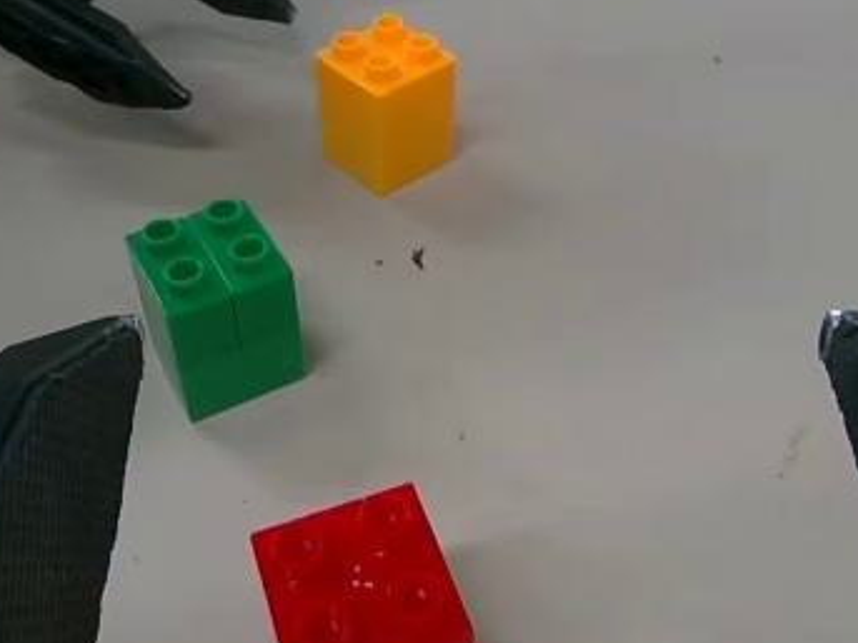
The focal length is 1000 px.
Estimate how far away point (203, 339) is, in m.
0.220
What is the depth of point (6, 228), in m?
0.288
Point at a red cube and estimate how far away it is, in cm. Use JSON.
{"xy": [366, 609], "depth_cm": 15.9}
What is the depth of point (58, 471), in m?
0.075
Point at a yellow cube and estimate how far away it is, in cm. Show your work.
Pixel: (388, 78)
Endpoints: (387, 16), (387, 191)
Size in the image = 191 − 16 = 175 px
Physical size ≈ 5.2 cm
Distance = focal length × physical size / size in the image = 1000 × 5.2 / 175 = 29.7 cm
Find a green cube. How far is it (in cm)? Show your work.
Pixel: (216, 283)
Endpoints: (191, 216), (251, 397)
Size in the image = √((251 − 191)² + (397 − 216)²) = 191 px
Physical size ≈ 4.5 cm
Distance = focal length × physical size / size in the image = 1000 × 4.5 / 191 = 23.6 cm
